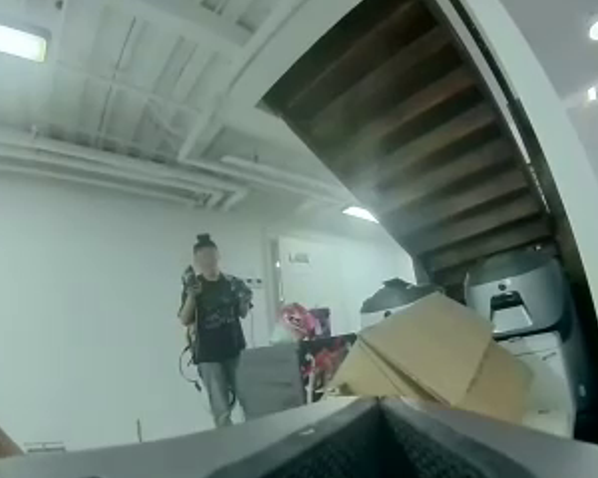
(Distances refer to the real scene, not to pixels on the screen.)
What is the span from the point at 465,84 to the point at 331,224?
281.6 cm

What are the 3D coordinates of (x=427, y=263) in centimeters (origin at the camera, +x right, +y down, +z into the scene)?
(125.4, 24.8, 277.1)

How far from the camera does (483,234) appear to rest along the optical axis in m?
2.26

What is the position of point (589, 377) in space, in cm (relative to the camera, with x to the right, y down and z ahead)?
(136.5, 70.0, 94.2)

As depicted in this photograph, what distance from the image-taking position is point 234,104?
2.02 m

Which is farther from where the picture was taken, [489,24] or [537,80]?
[489,24]

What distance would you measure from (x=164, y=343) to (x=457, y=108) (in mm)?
3012

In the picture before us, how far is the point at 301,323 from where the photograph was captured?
1.65 meters

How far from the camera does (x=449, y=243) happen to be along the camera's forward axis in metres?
2.45

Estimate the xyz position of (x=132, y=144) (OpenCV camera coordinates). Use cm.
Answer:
(-151.8, -83.1, 264.9)

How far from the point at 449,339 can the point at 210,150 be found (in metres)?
2.51

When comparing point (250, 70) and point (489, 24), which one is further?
point (250, 70)

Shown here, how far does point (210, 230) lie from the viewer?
324.4 centimetres

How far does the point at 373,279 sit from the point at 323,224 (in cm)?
108.9

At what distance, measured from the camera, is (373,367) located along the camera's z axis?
2.115 ft

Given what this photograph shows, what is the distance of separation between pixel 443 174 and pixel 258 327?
228.7 centimetres

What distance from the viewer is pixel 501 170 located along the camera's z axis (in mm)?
1846

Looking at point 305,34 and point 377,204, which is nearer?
point 305,34

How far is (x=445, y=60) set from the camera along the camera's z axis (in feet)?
4.93

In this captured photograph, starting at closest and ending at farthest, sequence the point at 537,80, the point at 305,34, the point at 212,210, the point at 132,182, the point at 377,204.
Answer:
the point at 537,80 → the point at 305,34 → the point at 377,204 → the point at 132,182 → the point at 212,210

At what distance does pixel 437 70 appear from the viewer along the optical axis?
1.58 metres

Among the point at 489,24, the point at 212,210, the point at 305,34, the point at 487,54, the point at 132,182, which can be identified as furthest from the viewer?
the point at 212,210

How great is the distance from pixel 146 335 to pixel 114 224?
1.05 metres
